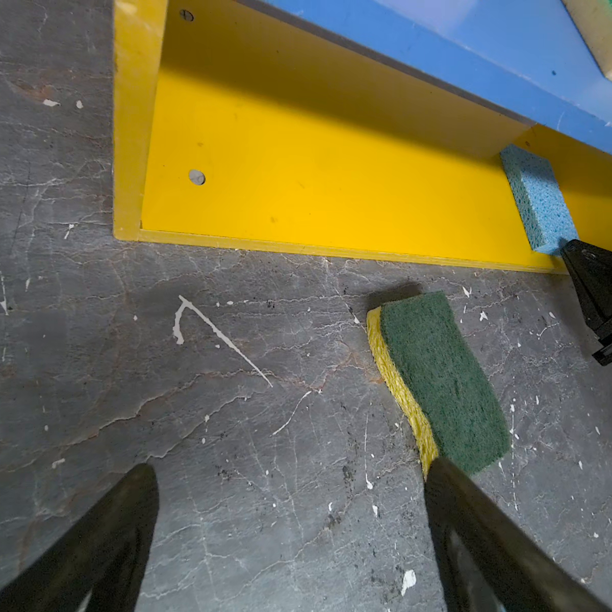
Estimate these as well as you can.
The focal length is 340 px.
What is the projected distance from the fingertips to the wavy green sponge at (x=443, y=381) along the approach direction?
Roughly 11.3 cm
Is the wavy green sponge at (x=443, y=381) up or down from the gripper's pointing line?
Down
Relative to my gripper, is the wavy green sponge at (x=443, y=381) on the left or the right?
Right
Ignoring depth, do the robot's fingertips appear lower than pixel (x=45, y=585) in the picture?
No
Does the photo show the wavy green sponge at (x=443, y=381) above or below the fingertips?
Above
